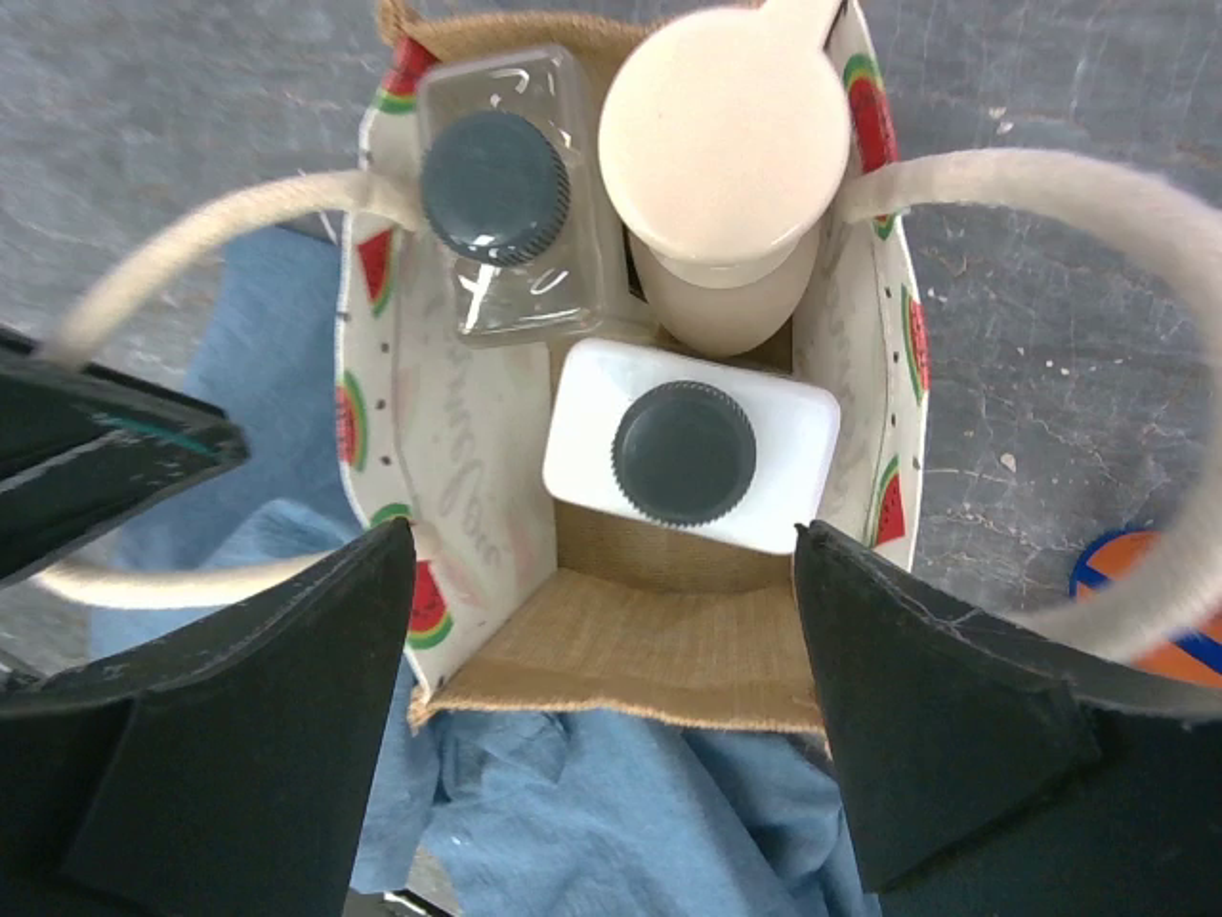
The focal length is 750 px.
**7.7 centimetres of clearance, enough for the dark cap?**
Yep

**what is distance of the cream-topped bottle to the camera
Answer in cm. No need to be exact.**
14

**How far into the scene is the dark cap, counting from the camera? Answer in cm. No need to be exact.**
18

